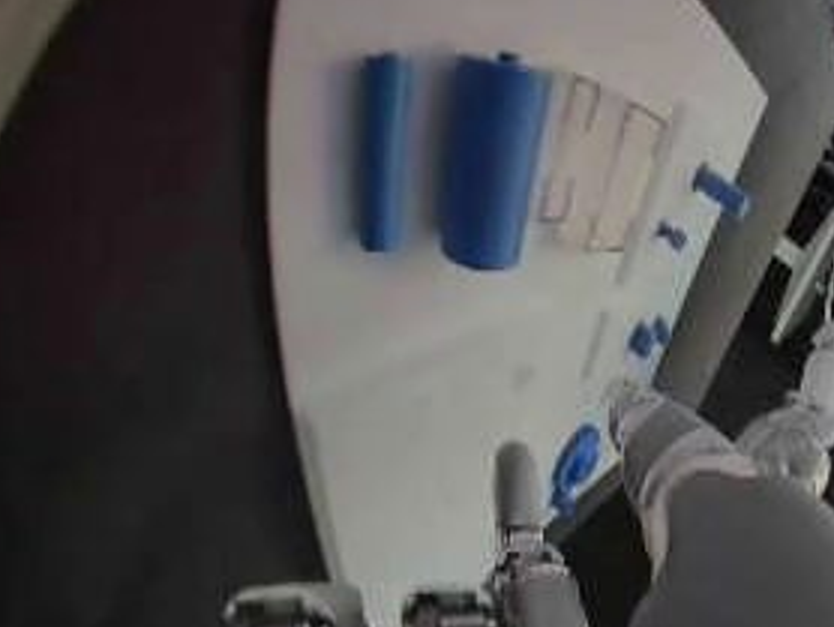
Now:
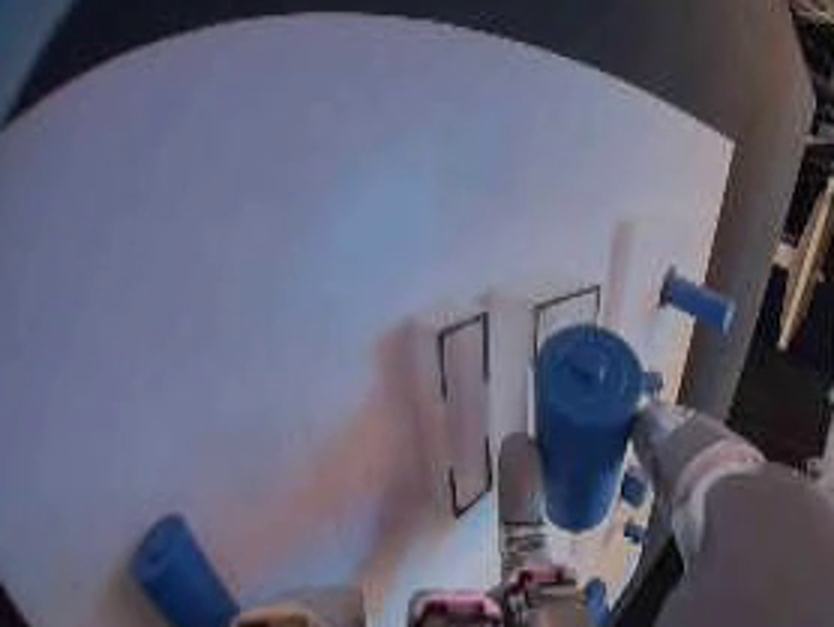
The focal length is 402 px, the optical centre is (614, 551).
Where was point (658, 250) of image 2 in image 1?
[697, 144]
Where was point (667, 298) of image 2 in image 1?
[699, 183]
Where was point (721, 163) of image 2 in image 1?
[755, 107]
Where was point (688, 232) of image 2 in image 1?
[721, 143]
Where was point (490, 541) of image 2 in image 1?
[537, 287]
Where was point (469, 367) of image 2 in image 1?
[578, 115]
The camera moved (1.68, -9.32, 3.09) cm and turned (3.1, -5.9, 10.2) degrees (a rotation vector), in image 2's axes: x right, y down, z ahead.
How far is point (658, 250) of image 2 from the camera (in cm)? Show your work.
In image 1: (697, 144)
Lens distortion: too large to triangulate
Depth by eye ≈ 20.6 cm
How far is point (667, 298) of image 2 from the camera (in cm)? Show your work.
In image 1: (699, 183)
Lens distortion: too large to triangulate
Depth by eye ≈ 22.2 cm
